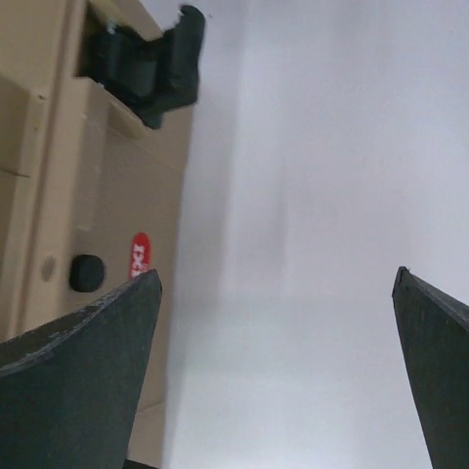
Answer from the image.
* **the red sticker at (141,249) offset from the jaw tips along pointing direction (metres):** 0.11
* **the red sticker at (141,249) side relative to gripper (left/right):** left
